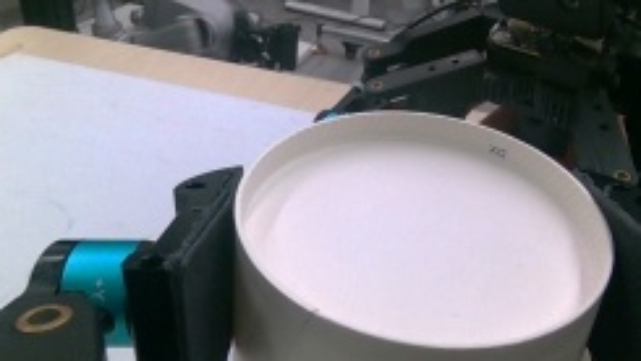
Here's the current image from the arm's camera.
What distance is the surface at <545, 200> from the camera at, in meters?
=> about 0.081 meters
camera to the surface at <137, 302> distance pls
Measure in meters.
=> about 0.072 meters
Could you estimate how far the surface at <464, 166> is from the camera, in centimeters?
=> about 8.6 centimeters
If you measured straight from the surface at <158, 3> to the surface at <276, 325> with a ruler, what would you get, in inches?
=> about 82.4 inches
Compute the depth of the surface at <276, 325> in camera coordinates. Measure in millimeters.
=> about 66 millimeters
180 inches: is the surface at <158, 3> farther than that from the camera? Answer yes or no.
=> no
